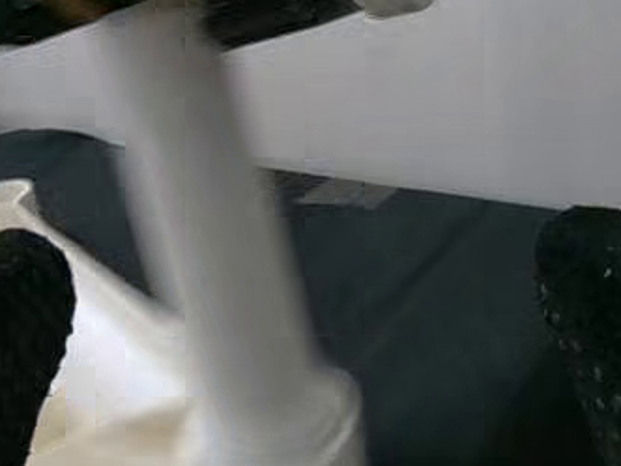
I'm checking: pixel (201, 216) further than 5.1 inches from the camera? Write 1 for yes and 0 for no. 1
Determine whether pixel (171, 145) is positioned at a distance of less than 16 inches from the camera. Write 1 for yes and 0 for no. 1
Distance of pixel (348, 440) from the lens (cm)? From where the picture was taken, pixel (348, 440) is about 24.2 centimeters away.
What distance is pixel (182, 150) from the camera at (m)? From the lens, pixel (182, 150) is about 0.196 meters away.
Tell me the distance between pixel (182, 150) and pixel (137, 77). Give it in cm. A string stretched from pixel (182, 150) to pixel (137, 77) would measure 2.3 centimeters.
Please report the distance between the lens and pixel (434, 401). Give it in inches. The z-distance from the camera to pixel (434, 401) is 11.7 inches.
